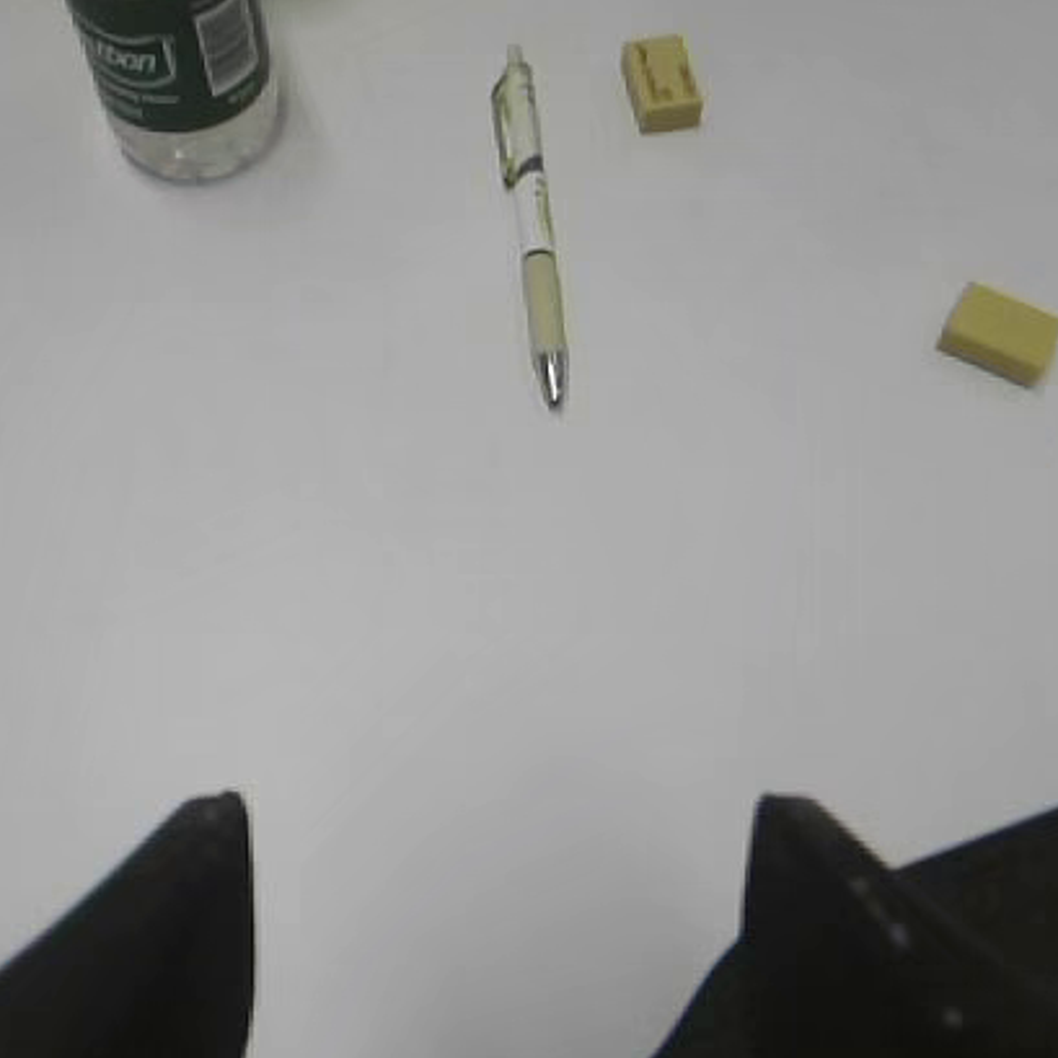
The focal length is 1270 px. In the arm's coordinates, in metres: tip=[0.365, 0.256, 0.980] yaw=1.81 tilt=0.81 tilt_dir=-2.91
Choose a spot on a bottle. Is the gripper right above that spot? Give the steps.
Bottle: at (174, 42)
Going straight down, the gripper lands at: (468, 1045)
Offset right in the image ≈ -0.090 m
Offset up in the image ≈ 0.273 m
Image right, in the arm's axes = (cos(yaw), sin(yaw)) = (cos(1.81), sin(1.81)) = (-0.237, 0.972)
Image up, in the arm's axes = (-sin(yaw), cos(yaw)) = (-0.972, -0.237)
Move = offset right * image right + offset up * image up = -0.090 * (-0.237, 0.972) + 0.273 * (-0.972, -0.237) = (-0.244, -0.152) m
Goal = tip + move = (0.365, 0.256) + (-0.244, -0.152) = (0.121, 0.104) m
Distance to move = sqrt((-0.244)^2 + (-0.152)^2) = 0.287 m
Lined up (within 0.02 m)? 0.287 >= 0.02, so no
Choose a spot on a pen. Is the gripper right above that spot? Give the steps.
Pen: at (513, 94)
Going straight down, the gripper lands at: (468, 1045)
Offset right in the image ≈ 0.013 m
Offset up in the image ≈ 0.306 m
Image right, in the arm's axes = (cos(yaw), sin(yaw)) = (cos(1.81), sin(1.81)) = (-0.237, 0.972)
Image up, in the arm's axes = (-sin(yaw), cos(yaw)) = (-0.972, -0.237)
Move = offset right * image right + offset up * image up = 0.013 * (-0.237, 0.972) + 0.306 * (-0.972, -0.237) = (-0.301, -0.060) m
Goal = tip + move = (0.365, 0.256) + (-0.301, -0.060) = (0.064, 0.196) m
Distance to move = sqrt((-0.301)^2 + (-0.060)^2) = 0.307 m
Lined up (within 0.02 m)? 0.307 >= 0.02, so no
